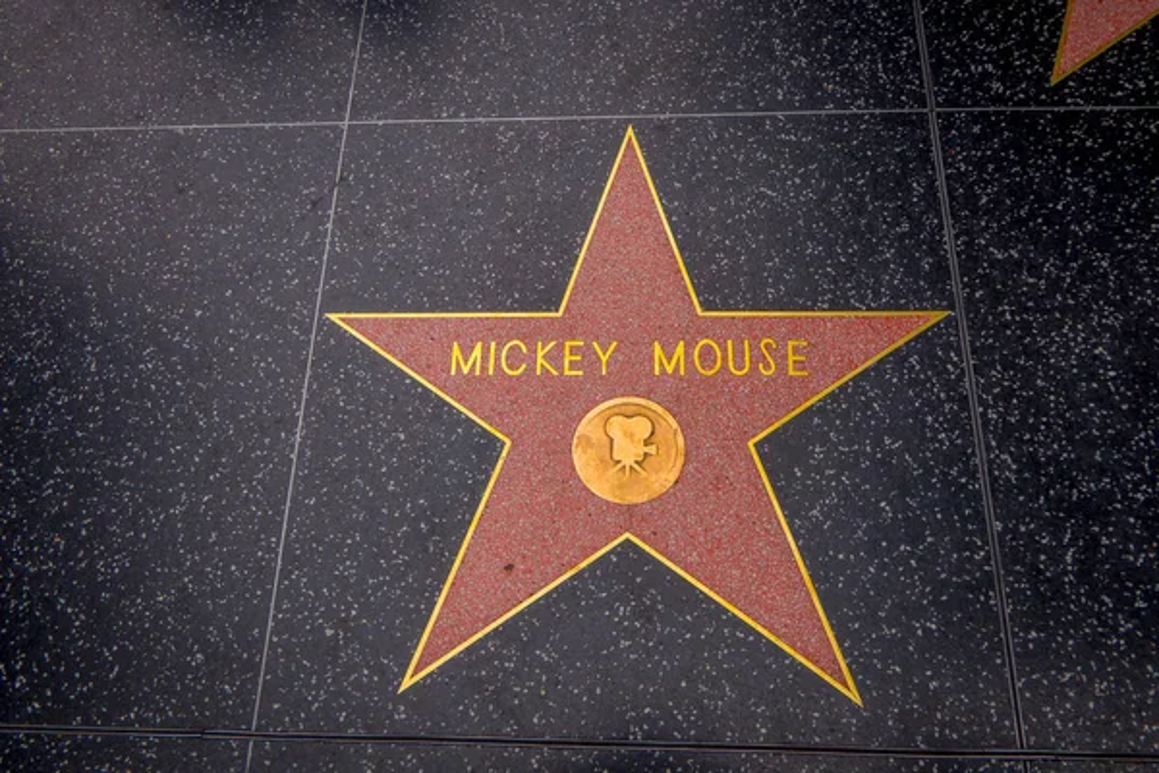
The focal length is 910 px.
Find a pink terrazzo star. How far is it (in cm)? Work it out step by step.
Pixel: (707, 414)
Opposite edges: (331, 315), (933, 321)
Size in pixels = √((933 − 331)² + (321 − 315)²) = 602 px
Actual size ≈ 84.3 cm
Distance = focal length × actual size / size in pixels = 910 × 84.3 / 602 = 127.4 cm
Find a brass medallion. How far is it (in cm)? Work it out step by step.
Pixel: (628, 451)
Opposite edges: (572, 451), (682, 451)
Size in pixels = 682 − 572 = 110 px
Actual size ≈ 15.3 cm
Distance = focal length × actual size / size in pixels = 910 × 15.3 / 110 = 126.6 cm
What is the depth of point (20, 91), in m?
1.529
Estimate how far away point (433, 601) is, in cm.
121.6
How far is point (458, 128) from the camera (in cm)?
144.0
